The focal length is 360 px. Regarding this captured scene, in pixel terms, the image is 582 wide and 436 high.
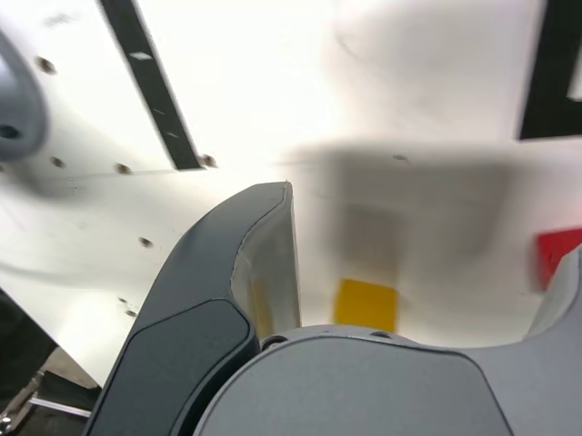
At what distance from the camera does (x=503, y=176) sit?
0.18m

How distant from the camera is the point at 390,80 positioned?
6.42 inches

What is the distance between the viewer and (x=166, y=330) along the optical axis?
0.232 feet

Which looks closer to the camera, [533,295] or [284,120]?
[284,120]

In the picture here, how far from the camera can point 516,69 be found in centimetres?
14.9

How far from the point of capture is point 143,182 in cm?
23.8

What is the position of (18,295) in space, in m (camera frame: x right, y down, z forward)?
(-0.295, 0.085, 0.385)

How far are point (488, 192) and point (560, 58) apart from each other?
0.07 metres

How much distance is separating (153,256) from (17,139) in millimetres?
121

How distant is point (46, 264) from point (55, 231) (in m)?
0.06

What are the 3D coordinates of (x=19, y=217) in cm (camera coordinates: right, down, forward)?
(-22.5, -0.1, 29.5)

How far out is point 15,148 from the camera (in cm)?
23.8

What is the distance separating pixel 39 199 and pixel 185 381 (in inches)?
10.96

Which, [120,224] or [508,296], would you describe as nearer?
[508,296]

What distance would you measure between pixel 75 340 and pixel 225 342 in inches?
17.88

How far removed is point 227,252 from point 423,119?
0.421 feet

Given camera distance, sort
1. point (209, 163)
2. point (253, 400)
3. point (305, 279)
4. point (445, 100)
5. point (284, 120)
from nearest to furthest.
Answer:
1. point (253, 400)
2. point (445, 100)
3. point (284, 120)
4. point (209, 163)
5. point (305, 279)

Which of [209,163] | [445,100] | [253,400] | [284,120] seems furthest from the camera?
[209,163]

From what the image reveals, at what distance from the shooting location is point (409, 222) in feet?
0.69

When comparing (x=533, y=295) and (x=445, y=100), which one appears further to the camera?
(x=533, y=295)

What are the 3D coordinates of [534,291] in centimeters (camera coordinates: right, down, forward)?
(15.5, 4.6, 22.2)

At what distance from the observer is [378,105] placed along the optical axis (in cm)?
17.2

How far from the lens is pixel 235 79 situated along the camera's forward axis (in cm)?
17.9
